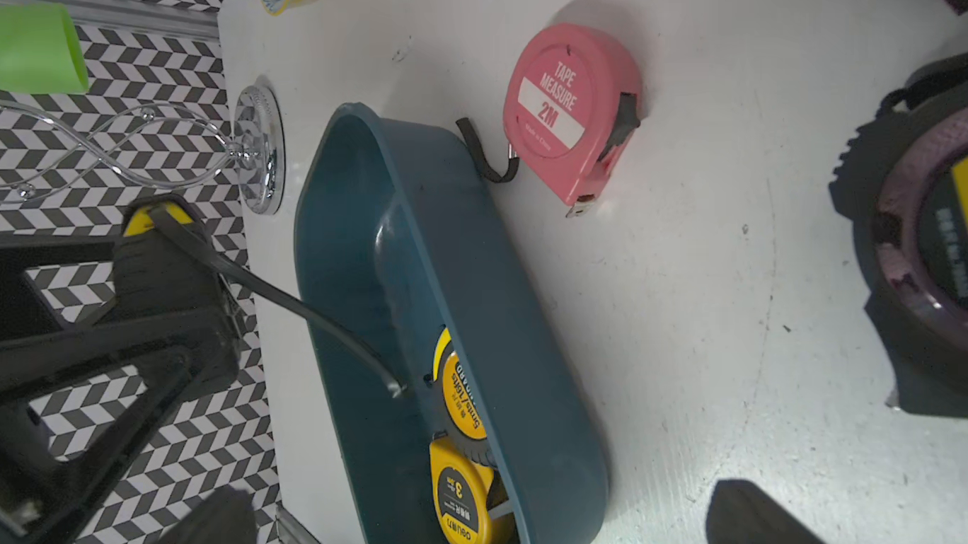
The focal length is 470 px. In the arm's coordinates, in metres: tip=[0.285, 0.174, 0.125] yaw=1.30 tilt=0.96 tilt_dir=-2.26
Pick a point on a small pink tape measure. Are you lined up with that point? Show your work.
Small pink tape measure: at (572, 102)
Where the gripper would land if it went straight down: (725, 357)
Error right in the picture ≈ -0.052 m
Error up in the picture ≈ 0.083 m
Picture right, in the arm's axes = (cos(yaw), sin(yaw)) = (cos(1.30), sin(1.30)) = (0.267, 0.964)
Picture up, in the arm's axes = (-sin(yaw), cos(yaw)) = (-0.964, 0.267)
Move = error right × picture right + error up × picture up = -0.052 × (0.267, 0.964) + 0.083 × (-0.964, 0.267) = (-0.094, -0.028) m
New position = tip + move = (0.285, 0.174) + (-0.094, -0.028) = (0.191, 0.146) m
Distance to move = √((-0.094)² + (-0.028)²) = 0.098 m
Lined up (within 0.02 m)? 0.098 ≥ 0.02, so no
